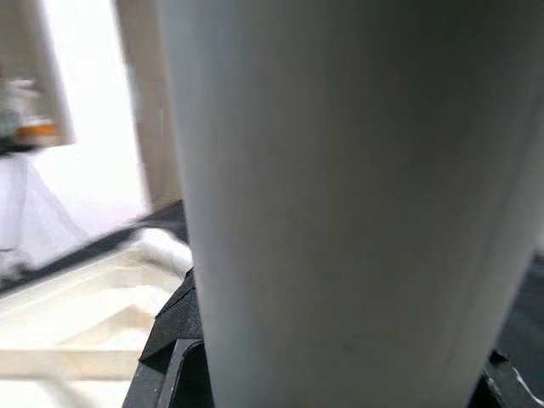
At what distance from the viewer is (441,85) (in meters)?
0.040

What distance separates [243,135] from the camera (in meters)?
0.046

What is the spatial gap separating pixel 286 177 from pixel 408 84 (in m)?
0.018

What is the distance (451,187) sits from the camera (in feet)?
0.142

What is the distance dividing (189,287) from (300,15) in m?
0.062

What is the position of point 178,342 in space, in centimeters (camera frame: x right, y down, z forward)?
(-1.7, 2.7, 6.5)

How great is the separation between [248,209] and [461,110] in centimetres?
3.0

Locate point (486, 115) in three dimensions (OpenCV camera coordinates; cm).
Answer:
(2.6, -1.0, 4.1)

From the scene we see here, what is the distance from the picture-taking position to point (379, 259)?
4.7 centimetres

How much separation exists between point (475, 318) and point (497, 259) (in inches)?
0.42

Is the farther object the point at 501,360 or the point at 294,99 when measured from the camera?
the point at 501,360

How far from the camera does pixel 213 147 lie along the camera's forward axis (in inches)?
1.94

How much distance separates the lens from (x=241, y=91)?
0.044m

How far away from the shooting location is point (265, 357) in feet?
0.192

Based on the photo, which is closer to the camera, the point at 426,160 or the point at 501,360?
the point at 426,160

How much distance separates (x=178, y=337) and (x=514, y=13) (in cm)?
7.1

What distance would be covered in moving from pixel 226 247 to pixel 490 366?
2.08 inches

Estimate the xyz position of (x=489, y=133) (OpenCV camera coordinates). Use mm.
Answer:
(27, -8, 42)

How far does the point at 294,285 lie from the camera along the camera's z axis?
0.052 m

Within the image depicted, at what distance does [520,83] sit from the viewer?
0.041 meters
